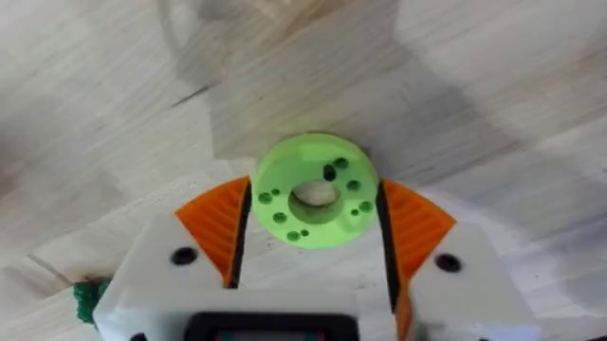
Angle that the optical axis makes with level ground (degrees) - 57 degrees
